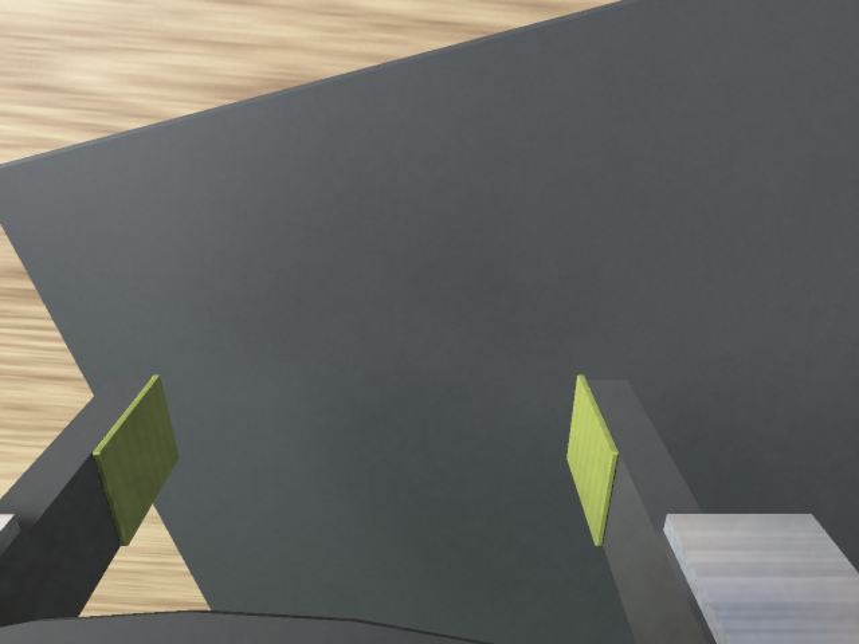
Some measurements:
how much sideways and how much vertical for the gripper to target the box at <466, 299>
Use inches. Digits only. Positive means right and down.
0.7, -0.4
What's the approach-axis offset to the box at <466, 299> from the fingertips? Use inches. Digits only.
1.0
Is pixel <804, 291> further left than the gripper is? Reply YES or NO.
NO.
